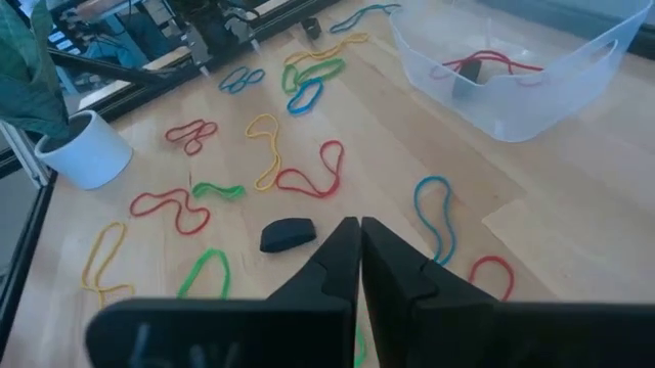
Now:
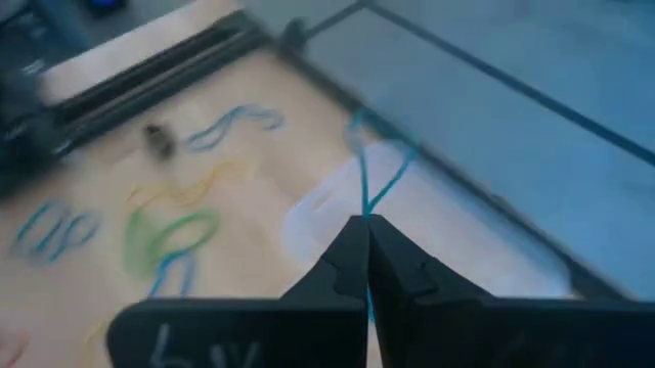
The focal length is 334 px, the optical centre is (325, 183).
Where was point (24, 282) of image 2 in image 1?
[221, 101]
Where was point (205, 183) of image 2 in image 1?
[338, 47]
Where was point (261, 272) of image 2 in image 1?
[371, 86]
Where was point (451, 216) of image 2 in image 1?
[552, 39]
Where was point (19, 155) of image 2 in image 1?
[228, 40]
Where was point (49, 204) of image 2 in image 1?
[239, 68]
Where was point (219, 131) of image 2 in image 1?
[352, 21]
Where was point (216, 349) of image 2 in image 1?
on the gripper
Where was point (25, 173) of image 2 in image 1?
[228, 54]
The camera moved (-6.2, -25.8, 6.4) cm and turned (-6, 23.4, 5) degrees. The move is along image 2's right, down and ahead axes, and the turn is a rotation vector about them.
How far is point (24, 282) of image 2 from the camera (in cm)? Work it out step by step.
Same point in image 1: (221, 101)
Lens distortion: small
Corrected for the turn = (221, 101) rotated by (6, -23.4, -5) degrees = (18, 54)
Disparity in y = 54 − 282 = -228 px
Pixels from centre = 54 − 183 = -129 px
Depth = (focal length × move down − pixels from centre × move ahead) ÷ disparity = (334 × (-25.8) − (-129) × 6.4) ÷ (-228) = (-8617.2 − (-825.6)) ÷ (-228) = -7791.6 ÷ (-228) = 34.2 cm
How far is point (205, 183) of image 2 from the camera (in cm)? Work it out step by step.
Same point in image 1: (338, 47)
Lens distortion: small
Corrected for the turn = (338, 47) rotated by (6, -23.4, -5) degrees = (177, -4)
Disparity in y = -4 − 183 = -187 px
Pixels from centre = -4 − 183 = -187 px
Depth = (focal length × move down − pixels from centre × move ahead) ÷ disparity = (334 × (-25.8) − (-187) × 6.4) ÷ (-187) = (-8617.2 − (-1196.8)) ÷ (-187) = -7420.4 ÷ (-187) = 39.7 cm
